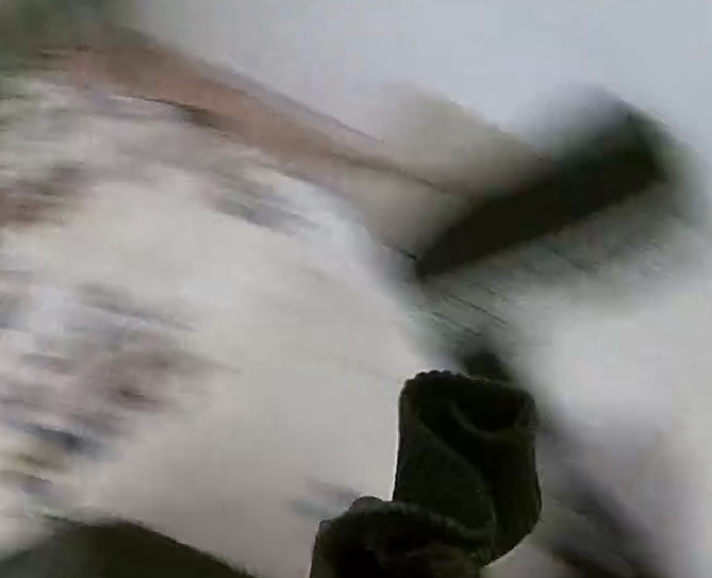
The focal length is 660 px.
Prompt: Of the point at 44,64 and the point at 168,490, which one is farther from the camera? Return JSON.
Response: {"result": "point at 44,64"}

Prompt: Tell me how much more distant the point at 192,176 is than the point at 29,510. [millimeters] Return JSON.
Response: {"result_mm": 281}

Prompt: What's the distance from my viewpoint to the point at 218,106? [millimeters] Return JSON.
Response: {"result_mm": 870}

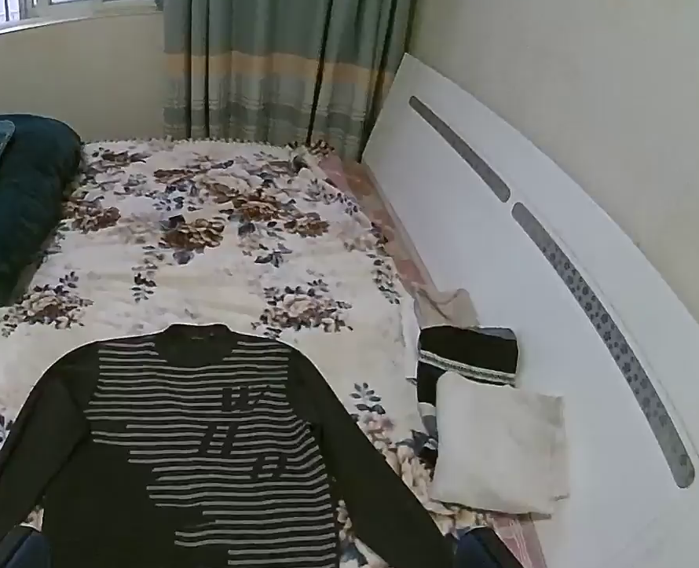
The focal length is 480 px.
Prompt: Of the point at 326,65 and the point at 88,254, which one is farther from the camera? Return JSON.
Response: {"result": "point at 326,65"}

Prompt: Tell me how much more distant the point at 493,252 is than the point at 274,536. [millimeters] Return JSON.
Response: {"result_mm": 463}

Prompt: What's the distance from my viewpoint to the point at 446,567? [millimeters] Return JSON.
Response: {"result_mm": 701}

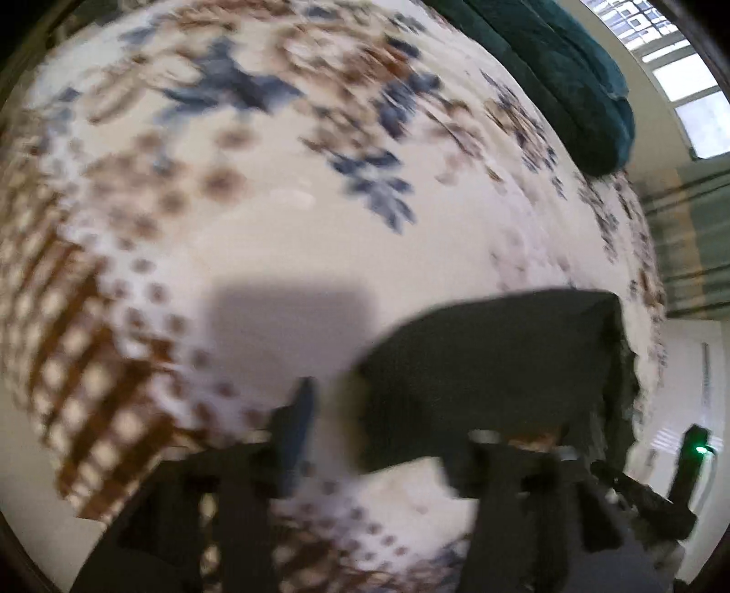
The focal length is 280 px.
Prompt: Of the point at 523,227 and the point at 374,377, which one is farther from the camera? Return JSON.
Response: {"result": "point at 523,227"}

Prompt: Tell me how much more distant the point at 456,535 is than the point at 163,144. [millimeters] Return JSON.
Response: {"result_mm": 54}

Prompt: What's the distance from my viewpoint to the point at 210,382? [millimeters] Return JSON.
Response: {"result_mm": 118}

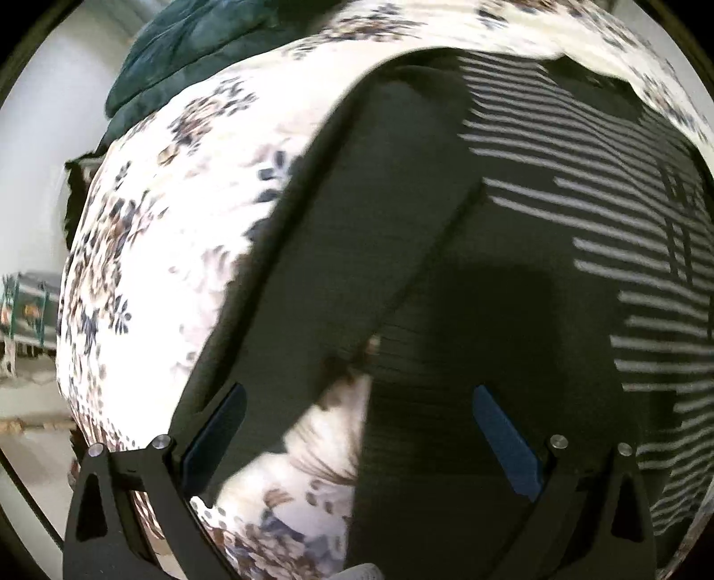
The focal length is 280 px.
Prompt: Of the point at 488,301 and the point at 194,333, which one is farther from the camera? Return JSON.
Response: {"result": "point at 194,333"}

Prompt: Tell me how much more distant the point at 166,178 is than the point at 365,257. [millimeters] Return JSON.
Response: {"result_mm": 123}

Prompt: What's the distance from my viewpoint to the point at 420,393? [millimeters] Return JSON.
Response: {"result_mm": 161}

